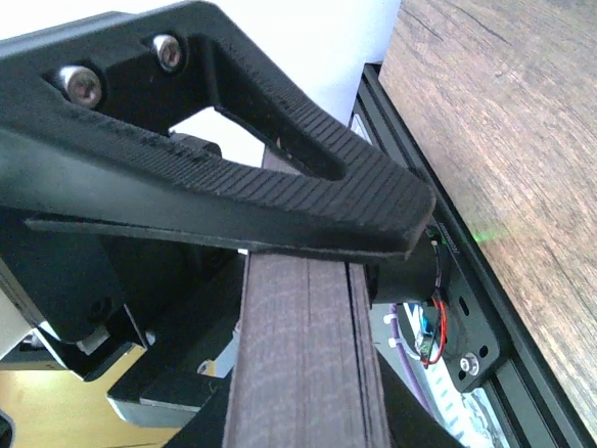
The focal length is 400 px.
camera to the point at (570, 195) longer than camera to the point at (360, 169)?
Yes
Where along the depth axis is the point at (154, 53), counting from the camera? Report lengths in centimeters. Reply in plain English.
8.2cm, roughly.
From the point at (501, 202), how far is the point at (513, 255)? Report lengths in centimeters. Reply in plain English.
About 3.7cm.
Distance of the point at (537, 311) from the lens? Report lengths in centimeters. Reply in plain English.
It's roughly 23.8cm from the lens.
Tell me the distance between the camera and the point at (513, 255). Report lengths in centimeters. Reply in plain English.
The depth is 25.7cm.
